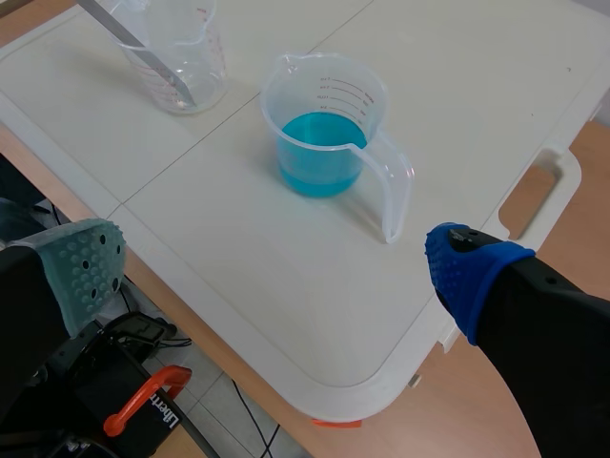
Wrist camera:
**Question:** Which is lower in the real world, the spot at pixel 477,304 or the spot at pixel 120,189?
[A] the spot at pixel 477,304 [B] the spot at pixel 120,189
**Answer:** B

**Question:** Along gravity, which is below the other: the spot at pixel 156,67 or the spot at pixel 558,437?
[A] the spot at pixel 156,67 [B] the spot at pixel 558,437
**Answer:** A

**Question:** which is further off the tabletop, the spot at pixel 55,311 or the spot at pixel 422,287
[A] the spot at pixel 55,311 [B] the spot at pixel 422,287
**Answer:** A

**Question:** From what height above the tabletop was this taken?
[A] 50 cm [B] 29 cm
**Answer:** B

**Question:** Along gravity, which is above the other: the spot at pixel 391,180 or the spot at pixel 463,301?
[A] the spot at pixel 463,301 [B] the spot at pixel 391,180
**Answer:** A

